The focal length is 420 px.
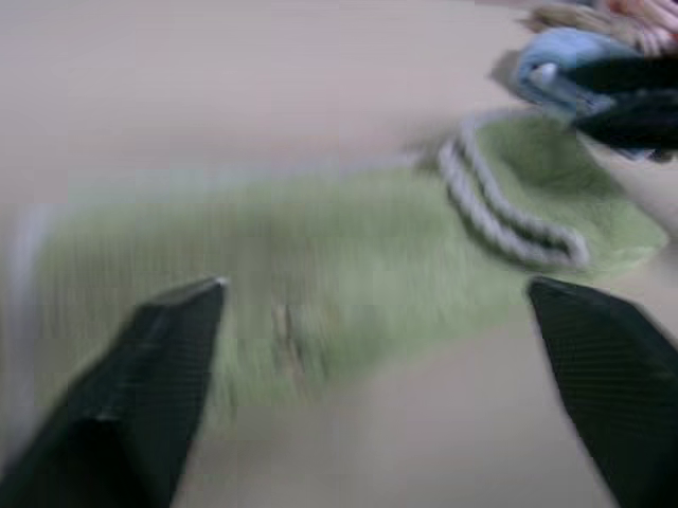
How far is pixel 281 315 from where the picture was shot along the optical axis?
0.501ft

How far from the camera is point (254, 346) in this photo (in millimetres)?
141

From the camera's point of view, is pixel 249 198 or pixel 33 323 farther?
pixel 249 198

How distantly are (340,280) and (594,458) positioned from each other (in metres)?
0.109

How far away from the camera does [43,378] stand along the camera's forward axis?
0.120 m

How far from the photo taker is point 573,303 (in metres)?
0.081

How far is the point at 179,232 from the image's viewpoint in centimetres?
16.4

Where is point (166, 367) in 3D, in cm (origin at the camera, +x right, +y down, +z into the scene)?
(-2.8, 1.8, 6.7)

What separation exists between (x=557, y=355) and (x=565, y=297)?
0.014 meters

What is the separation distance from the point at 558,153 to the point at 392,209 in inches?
4.55

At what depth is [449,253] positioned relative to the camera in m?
0.199

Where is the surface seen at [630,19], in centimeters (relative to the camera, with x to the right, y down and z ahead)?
(38.8, -31.7, 54.9)

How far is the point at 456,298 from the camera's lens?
18.3 centimetres

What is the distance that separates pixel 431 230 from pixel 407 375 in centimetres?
7.9

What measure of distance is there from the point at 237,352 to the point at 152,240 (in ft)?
0.187

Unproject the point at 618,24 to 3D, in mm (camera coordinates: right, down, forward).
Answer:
(369, -308, 546)

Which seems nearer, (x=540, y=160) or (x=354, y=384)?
(x=354, y=384)

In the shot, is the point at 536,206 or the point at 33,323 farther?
the point at 536,206

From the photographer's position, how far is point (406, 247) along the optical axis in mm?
194

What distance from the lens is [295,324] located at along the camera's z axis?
0.152 meters

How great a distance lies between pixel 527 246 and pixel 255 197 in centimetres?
13.1
